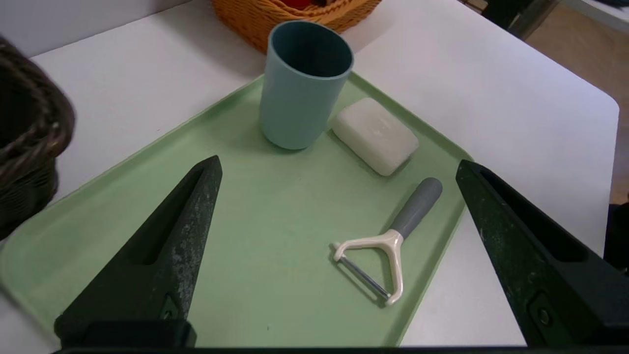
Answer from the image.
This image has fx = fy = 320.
What's the distance between the white bar at pixel (376, 135) and the blue-grey cup at pixel (305, 83)? In centimeters, please. Answer in a sentence.
The actual distance between the white bar at pixel (376, 135) and the blue-grey cup at pixel (305, 83) is close to 11.7 cm.
between the peeler at pixel (388, 241) and the blue-grey cup at pixel (305, 83) which is further from camera
Answer in a sentence.
Of the peeler at pixel (388, 241) and the blue-grey cup at pixel (305, 83), the one farther from the camera is the peeler.
Need depth of the white bar at pixel (376, 135) from the camera. In centimeters, please. Answer in a sentence.
From the viewpoint of this photo, the white bar at pixel (376, 135) is 33.3 cm away.
Report the depth value at the spot at pixel (517, 259). In centimeters, please. Answer in a sentence.
Relative to the camera, the spot at pixel (517, 259) sits at a depth of 8.4 cm.
How far off is the spot at pixel (63, 296) from whoever took this picture? In centimeters, please. Answer in a sentence.
The camera is separated from the spot at pixel (63, 296) by 21.5 cm.
